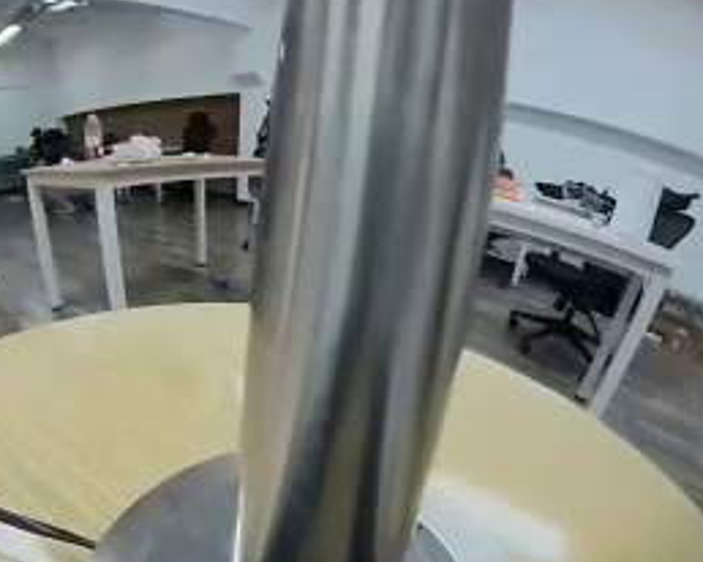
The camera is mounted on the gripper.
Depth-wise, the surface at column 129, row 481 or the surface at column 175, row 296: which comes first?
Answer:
surface at column 129, row 481
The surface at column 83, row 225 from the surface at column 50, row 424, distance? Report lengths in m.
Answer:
4.61
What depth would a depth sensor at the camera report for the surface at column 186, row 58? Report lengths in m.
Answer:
5.03
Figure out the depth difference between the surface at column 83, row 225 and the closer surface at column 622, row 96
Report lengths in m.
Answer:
0.62
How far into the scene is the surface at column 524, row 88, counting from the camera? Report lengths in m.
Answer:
3.66
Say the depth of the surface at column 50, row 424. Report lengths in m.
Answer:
0.21
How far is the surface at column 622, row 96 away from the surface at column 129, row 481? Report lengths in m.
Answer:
4.33
